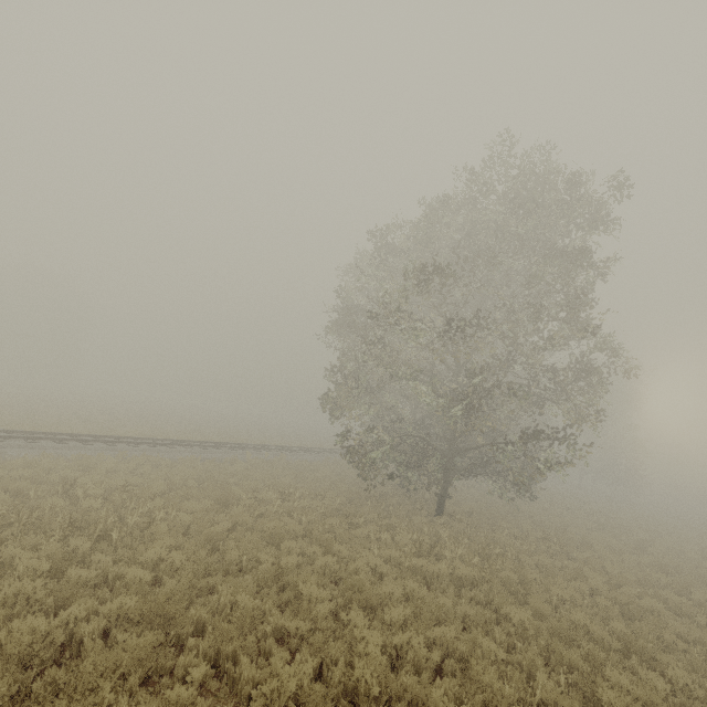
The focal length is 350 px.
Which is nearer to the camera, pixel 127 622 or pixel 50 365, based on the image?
pixel 127 622

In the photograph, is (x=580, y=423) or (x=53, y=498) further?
(x=580, y=423)

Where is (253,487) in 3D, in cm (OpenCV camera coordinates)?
(-462, 620, 1633)

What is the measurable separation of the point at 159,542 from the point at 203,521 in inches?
77.4

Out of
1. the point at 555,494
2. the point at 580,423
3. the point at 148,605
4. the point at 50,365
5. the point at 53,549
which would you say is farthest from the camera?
the point at 50,365

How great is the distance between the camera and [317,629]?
7.02m

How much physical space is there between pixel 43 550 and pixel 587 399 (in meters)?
19.0

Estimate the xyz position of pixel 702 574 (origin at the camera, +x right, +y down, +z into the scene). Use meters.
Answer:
(15.17, 9.64, 15.38)

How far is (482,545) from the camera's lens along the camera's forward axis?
1291 cm

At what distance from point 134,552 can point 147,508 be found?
8.59ft

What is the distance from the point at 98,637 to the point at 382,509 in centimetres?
1314

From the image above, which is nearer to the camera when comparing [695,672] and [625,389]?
[695,672]

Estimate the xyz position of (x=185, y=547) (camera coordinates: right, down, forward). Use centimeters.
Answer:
(-417, 479, 874)

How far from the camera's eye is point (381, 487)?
837 inches

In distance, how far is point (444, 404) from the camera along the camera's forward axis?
15.8 meters

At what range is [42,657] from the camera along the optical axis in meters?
5.03

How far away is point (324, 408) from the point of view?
60.2ft

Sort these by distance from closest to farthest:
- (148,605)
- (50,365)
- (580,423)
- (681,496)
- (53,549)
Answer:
(148,605) → (53,549) → (580,423) → (50,365) → (681,496)

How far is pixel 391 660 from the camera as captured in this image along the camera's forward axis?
21.9 feet

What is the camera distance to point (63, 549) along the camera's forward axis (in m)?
8.34

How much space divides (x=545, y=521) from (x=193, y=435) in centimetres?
2701

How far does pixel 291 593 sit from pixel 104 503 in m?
7.87

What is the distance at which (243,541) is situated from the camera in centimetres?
955
